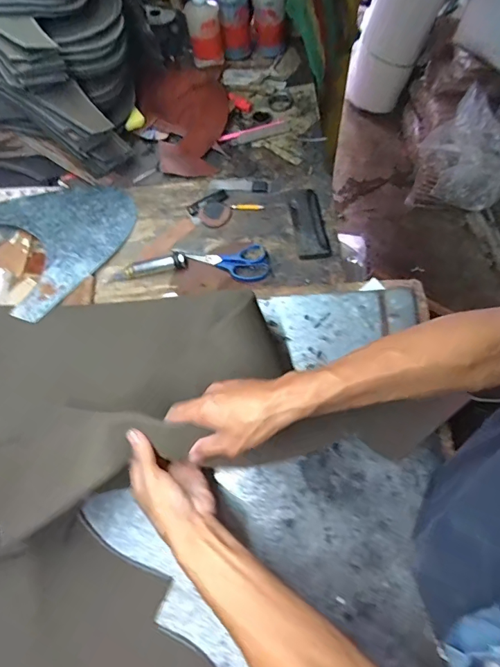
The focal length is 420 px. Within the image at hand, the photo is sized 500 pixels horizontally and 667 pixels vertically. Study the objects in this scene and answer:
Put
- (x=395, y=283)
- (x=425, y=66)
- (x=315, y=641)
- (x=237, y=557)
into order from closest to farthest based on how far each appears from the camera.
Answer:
(x=315, y=641) < (x=237, y=557) < (x=395, y=283) < (x=425, y=66)

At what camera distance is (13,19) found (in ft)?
1.963

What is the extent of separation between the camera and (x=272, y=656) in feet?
1.172

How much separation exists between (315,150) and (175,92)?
325mm

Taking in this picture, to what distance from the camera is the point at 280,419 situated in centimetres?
41.1

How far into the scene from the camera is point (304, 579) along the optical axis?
0.511 meters

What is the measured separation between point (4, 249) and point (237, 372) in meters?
0.539

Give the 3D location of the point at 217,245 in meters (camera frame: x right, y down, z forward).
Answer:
(-0.057, -0.160, 0.744)

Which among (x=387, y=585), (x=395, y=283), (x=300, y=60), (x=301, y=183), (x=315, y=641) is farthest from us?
(x=300, y=60)

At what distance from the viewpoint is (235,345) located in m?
0.536

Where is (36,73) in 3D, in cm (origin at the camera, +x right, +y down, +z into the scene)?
(-32.2, -39.4, 62.1)

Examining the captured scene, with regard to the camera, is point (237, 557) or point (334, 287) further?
point (334, 287)

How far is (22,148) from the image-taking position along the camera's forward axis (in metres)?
0.820

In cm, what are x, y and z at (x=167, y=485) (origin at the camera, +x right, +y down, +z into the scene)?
(-8.5, 15.6, 44.9)

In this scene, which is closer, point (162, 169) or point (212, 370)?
point (212, 370)

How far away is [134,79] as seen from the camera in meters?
0.829

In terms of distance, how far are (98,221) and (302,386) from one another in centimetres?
56.6

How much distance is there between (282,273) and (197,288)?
0.480 feet

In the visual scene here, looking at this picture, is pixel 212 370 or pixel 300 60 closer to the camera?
pixel 212 370

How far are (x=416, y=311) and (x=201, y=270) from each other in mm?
357

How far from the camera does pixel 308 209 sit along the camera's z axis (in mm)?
742

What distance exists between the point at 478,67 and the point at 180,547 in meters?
1.919

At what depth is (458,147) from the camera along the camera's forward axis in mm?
1517
